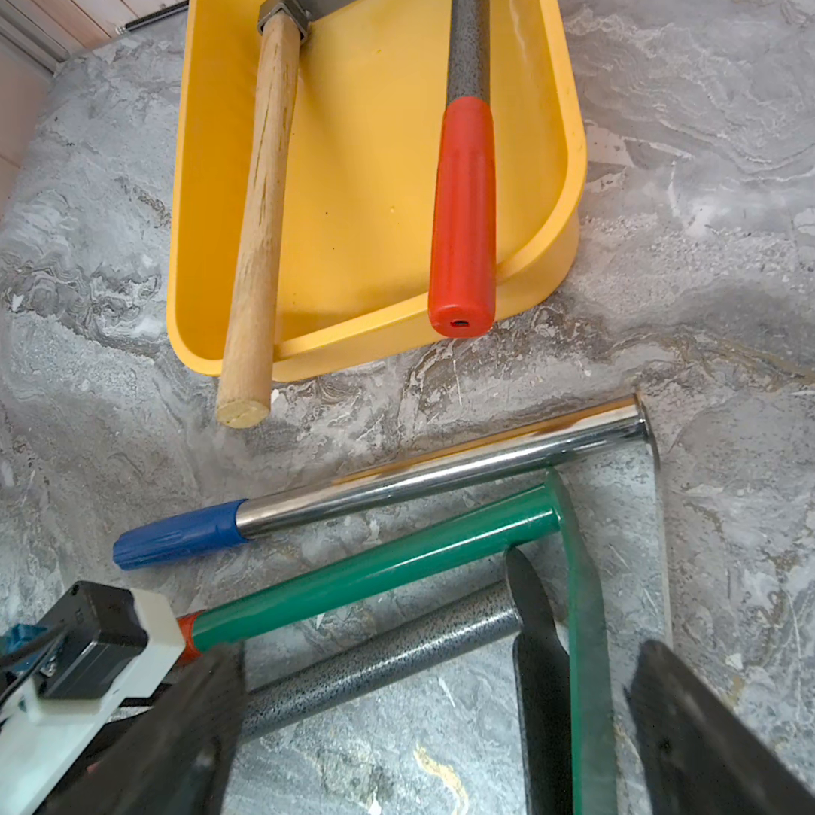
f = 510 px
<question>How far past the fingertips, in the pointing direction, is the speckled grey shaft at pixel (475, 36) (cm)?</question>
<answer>Around 23.2 cm to go.</answer>
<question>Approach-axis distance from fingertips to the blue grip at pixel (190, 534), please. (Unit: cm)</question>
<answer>That'd be 18.1 cm.</answer>
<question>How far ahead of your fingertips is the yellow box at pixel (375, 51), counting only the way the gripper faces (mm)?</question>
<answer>385 mm forward.</answer>
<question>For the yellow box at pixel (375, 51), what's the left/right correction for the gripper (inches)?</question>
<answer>Maybe 2.1 in to the left.</answer>
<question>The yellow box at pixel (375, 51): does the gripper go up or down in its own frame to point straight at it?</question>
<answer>In the end effector's frame, pointing straight at the yellow box at pixel (375, 51) requires the gripper to move up.</answer>
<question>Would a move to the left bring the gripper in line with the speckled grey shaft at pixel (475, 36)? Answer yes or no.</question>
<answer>no</answer>
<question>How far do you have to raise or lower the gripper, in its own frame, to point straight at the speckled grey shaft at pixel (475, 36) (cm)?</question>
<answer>The gripper's vertical error to the speckled grey shaft at pixel (475, 36), expressed in its own frame, is 12.1 cm up.</answer>
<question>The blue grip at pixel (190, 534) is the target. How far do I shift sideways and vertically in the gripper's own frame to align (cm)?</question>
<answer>The alignment correction needed for the blue grip at pixel (190, 534) in the gripper's own frame is 15.9 cm to the left and 13.2 cm down.</answer>
